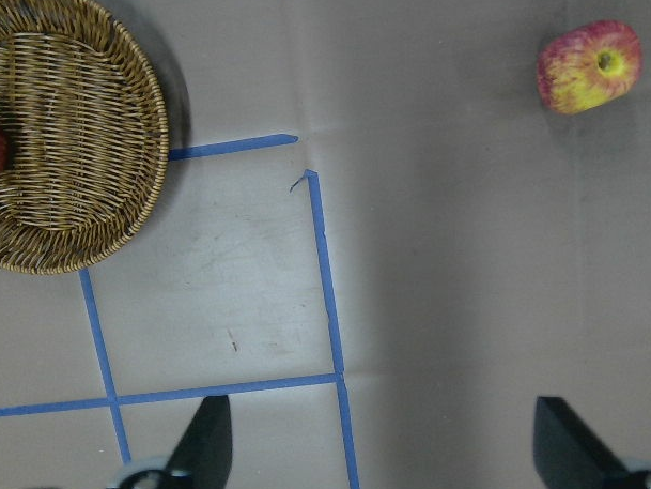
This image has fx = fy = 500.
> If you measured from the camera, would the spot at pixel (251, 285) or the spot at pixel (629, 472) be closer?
spot at pixel (629, 472)
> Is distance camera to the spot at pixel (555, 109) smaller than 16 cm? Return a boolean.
False
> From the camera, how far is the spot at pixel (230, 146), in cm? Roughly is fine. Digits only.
45
